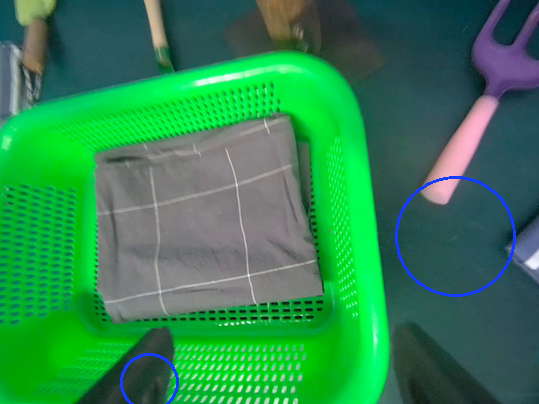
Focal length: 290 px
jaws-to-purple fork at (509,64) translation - Right by 21.2 cm / up by 6.8 cm / forward by 22.1 cm.
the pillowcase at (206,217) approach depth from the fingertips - 19.4 cm.
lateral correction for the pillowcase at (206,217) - Left.
